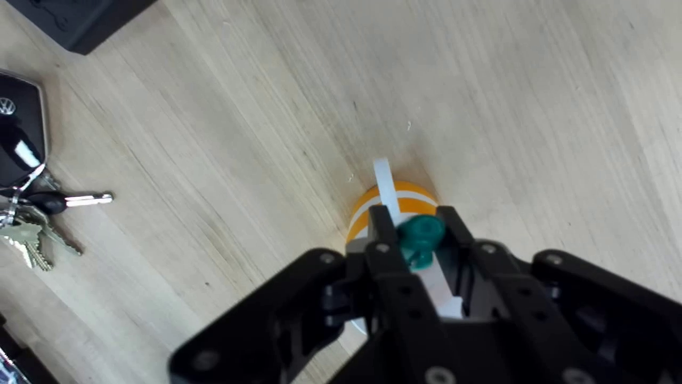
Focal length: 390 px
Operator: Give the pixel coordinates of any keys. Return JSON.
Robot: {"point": [45, 203]}
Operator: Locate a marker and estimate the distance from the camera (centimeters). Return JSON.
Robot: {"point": [422, 237], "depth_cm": 15.4}
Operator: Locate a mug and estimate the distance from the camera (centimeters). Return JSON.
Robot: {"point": [413, 205], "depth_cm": 22.6}
